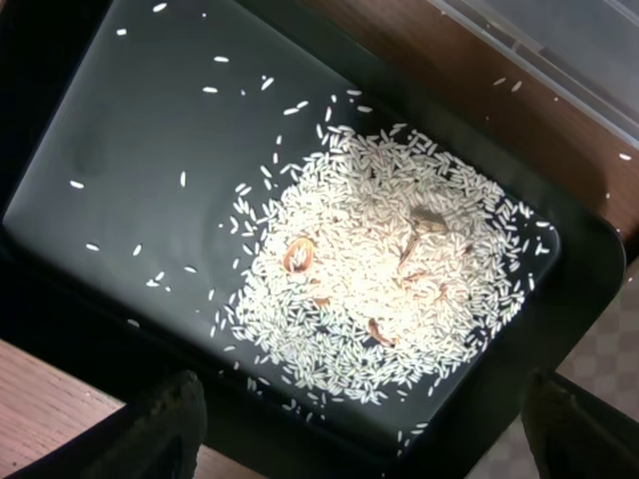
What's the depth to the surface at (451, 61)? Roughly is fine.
around 20 cm
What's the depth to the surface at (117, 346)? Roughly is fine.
around 23 cm
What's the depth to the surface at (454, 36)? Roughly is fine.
around 20 cm
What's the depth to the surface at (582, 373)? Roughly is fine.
around 23 cm
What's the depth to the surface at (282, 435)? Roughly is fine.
around 24 cm
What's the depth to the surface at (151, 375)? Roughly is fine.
around 22 cm
